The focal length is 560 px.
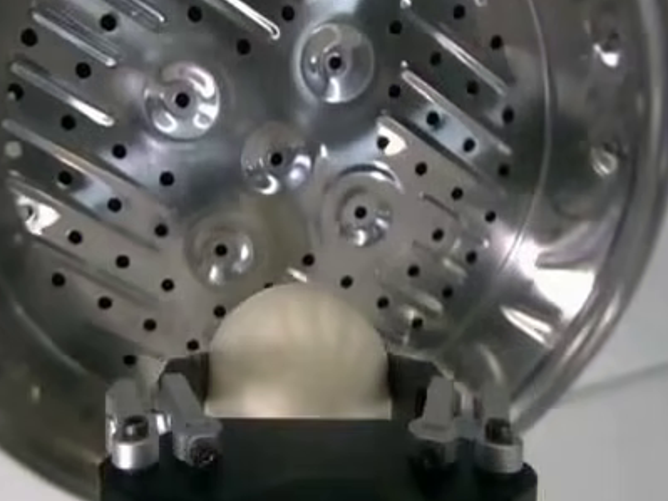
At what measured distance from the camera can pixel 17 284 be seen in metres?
0.246

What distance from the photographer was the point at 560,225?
280mm

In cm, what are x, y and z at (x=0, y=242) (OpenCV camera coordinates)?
(-15.2, -0.4, 23.7)

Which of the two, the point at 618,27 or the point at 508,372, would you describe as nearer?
the point at 618,27

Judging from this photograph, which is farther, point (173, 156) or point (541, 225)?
point (541, 225)

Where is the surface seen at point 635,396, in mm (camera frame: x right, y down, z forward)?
(284, 138, 562)

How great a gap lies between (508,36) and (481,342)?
0.486ft

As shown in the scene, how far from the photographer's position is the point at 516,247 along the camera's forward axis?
0.987ft

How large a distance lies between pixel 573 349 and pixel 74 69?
24.5 centimetres

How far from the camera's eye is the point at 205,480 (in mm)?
139

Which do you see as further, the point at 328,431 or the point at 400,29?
the point at 400,29

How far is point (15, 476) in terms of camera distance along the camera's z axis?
42.8 cm

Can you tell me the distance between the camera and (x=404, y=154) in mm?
276

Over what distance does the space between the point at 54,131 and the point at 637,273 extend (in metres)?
0.257

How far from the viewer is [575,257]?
0.865 feet

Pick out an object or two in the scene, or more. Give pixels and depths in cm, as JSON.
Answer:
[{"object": "perforated tray", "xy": [267, 161], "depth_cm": 26.2}]

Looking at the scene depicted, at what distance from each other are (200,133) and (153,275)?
7.3 cm

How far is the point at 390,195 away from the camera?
0.921 ft
